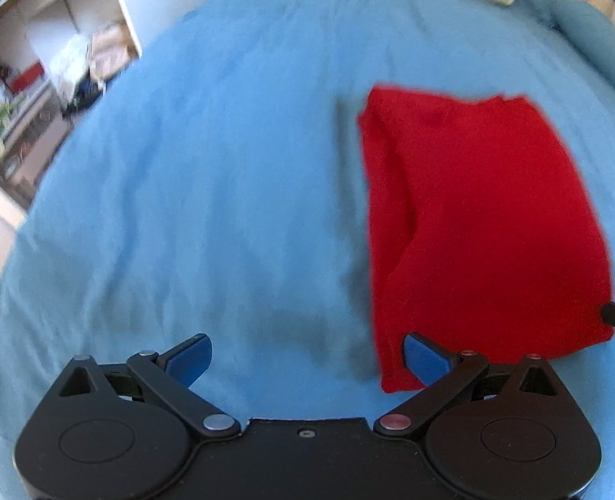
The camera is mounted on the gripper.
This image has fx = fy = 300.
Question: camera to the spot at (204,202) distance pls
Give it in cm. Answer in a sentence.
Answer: It's about 20.5 cm away.

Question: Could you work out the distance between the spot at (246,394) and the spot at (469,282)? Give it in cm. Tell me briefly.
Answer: Looks like 14.7 cm.

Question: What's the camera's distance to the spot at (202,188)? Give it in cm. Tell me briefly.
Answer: About 21.2 cm from the camera.

